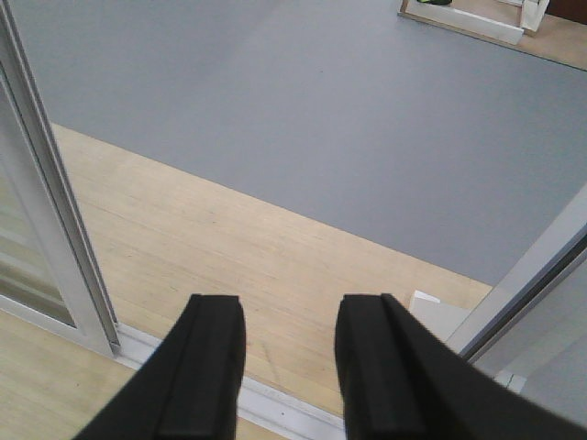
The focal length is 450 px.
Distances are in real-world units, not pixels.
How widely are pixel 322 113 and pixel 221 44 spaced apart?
0.58 metres

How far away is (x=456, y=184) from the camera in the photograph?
1596 millimetres

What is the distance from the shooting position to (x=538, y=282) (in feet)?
1.43

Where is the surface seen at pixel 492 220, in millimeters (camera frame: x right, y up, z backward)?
(642, -52, -1507)

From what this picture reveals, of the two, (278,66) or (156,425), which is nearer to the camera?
(156,425)

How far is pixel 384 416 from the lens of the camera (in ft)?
0.27

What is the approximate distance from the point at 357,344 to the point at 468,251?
1.40 metres

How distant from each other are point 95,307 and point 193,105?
97.0cm

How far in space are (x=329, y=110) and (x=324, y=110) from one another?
0.87 inches

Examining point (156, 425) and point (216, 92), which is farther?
point (216, 92)

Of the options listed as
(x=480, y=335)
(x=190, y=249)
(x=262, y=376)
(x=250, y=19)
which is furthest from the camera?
(x=250, y=19)

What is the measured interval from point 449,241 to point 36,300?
3.699ft

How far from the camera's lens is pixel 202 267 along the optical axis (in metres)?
1.21

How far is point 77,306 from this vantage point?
881mm

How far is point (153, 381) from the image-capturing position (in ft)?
0.28

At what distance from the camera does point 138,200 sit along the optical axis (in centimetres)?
133.7

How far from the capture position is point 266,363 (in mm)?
1068

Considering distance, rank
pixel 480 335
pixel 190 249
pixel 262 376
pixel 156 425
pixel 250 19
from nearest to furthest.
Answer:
pixel 156 425, pixel 480 335, pixel 262 376, pixel 190 249, pixel 250 19

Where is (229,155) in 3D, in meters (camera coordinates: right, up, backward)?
(-0.219, 0.164, -1.516)

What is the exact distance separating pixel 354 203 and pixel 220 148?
48.5 cm

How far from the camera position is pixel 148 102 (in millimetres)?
1639

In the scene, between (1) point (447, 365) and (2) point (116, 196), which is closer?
(1) point (447, 365)

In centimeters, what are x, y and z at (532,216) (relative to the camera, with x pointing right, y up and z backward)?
(79.3, -4.1, -154.8)
